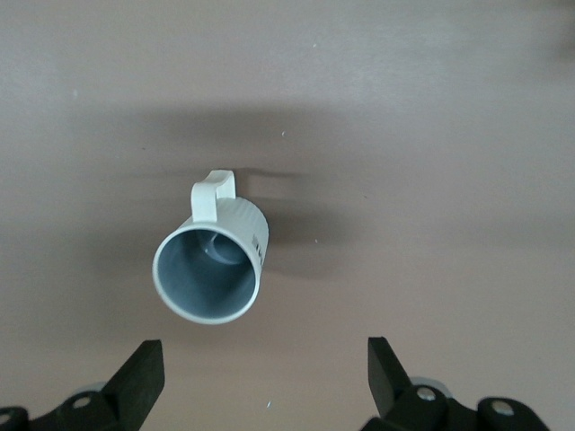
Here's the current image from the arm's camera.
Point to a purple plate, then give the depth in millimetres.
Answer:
I can't spot any purple plate.
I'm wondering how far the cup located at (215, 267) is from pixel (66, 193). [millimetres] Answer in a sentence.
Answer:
In the real scene, pixel (66, 193) and the cup located at (215, 267) are separated by 168 mm, point to point.
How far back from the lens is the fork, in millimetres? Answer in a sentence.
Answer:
No fork in view, so I can't say.
